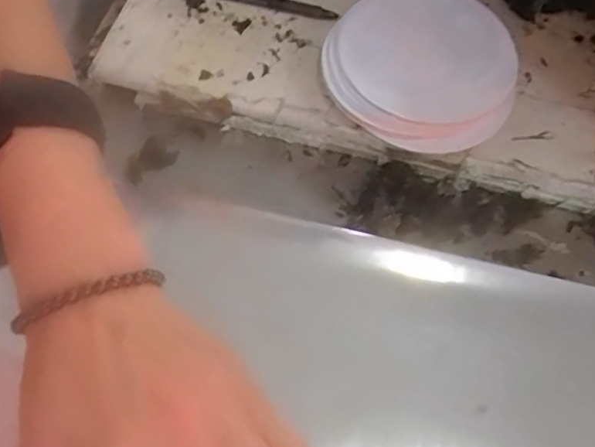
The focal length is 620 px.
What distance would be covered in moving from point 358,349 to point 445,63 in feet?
0.649

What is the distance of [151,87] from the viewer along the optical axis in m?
0.428

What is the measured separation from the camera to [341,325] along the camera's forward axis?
35.8 cm

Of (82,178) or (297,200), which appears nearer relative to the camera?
(82,178)

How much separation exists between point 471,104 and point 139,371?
27.2cm

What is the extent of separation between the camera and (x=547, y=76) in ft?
1.441

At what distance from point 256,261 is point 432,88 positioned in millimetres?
161

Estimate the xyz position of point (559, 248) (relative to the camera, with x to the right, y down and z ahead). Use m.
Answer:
(0.171, 0.016, 0.406)

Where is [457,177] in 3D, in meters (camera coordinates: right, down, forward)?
(0.107, -0.031, 0.414)

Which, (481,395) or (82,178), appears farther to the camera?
(481,395)

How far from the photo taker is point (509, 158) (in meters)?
0.407

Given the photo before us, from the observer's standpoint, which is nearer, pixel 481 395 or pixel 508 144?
pixel 481 395

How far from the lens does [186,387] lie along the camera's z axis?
8.99 inches

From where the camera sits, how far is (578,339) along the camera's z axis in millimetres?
346

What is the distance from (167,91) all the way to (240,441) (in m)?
0.269

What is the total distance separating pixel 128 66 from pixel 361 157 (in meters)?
0.176

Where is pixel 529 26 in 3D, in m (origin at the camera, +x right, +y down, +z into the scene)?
(0.173, -0.147, 0.455)

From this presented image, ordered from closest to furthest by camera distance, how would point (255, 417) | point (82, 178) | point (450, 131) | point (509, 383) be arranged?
point (255, 417)
point (82, 178)
point (509, 383)
point (450, 131)

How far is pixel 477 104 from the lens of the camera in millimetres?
398

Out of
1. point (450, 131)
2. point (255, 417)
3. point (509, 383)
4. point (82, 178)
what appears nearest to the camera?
point (255, 417)

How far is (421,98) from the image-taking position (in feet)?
1.297

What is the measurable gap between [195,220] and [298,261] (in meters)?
0.069

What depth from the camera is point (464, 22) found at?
0.425 meters
